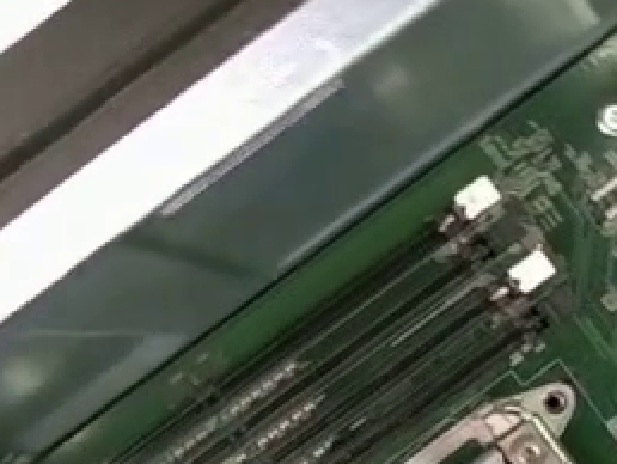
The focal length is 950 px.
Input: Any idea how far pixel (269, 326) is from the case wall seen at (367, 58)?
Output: 15.1 centimetres
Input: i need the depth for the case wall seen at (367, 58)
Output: 8.4 centimetres
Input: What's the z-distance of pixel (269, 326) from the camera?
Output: 22.9 centimetres
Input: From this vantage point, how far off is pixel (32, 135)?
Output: 8.4 centimetres
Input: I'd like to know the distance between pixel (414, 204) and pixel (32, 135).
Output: 15.3 centimetres
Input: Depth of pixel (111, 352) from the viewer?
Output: 19.0 centimetres
